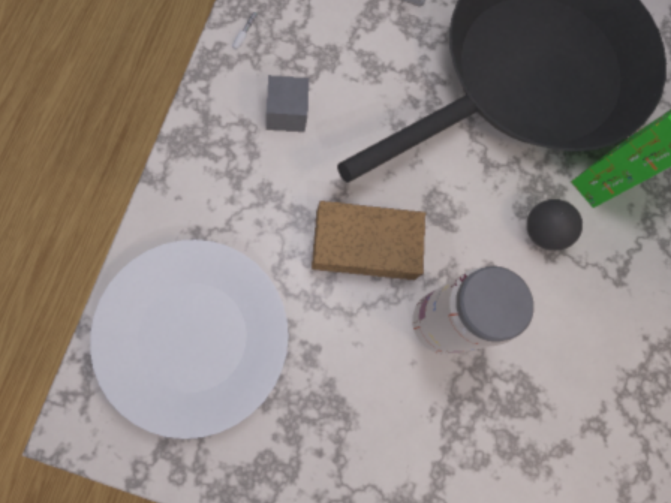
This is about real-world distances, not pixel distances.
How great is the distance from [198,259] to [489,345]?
0.928 ft

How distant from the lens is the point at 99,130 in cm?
131.9

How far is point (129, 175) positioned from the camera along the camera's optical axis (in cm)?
130.5

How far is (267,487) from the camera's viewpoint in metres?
0.567

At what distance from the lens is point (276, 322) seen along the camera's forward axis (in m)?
0.582

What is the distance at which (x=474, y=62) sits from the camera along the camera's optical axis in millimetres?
689

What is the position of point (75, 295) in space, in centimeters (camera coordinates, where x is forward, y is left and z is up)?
(123.5, 54.5, -9.3)

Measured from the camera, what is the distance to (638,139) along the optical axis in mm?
557

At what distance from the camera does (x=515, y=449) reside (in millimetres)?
604

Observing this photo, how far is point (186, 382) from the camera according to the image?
0.574 meters

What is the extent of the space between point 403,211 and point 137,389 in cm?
30.8

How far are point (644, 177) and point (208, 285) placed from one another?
16.78 inches

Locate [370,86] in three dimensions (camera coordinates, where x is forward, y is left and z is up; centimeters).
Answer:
(67.1, -3.8, 18.5)

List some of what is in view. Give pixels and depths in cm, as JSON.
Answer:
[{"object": "pan", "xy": [544, 60], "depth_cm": 70.1}, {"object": "ball", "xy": [554, 225], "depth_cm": 60.6}, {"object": "box", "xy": [369, 240], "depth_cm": 59.4}, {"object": "jar", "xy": [474, 312], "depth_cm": 47.5}]
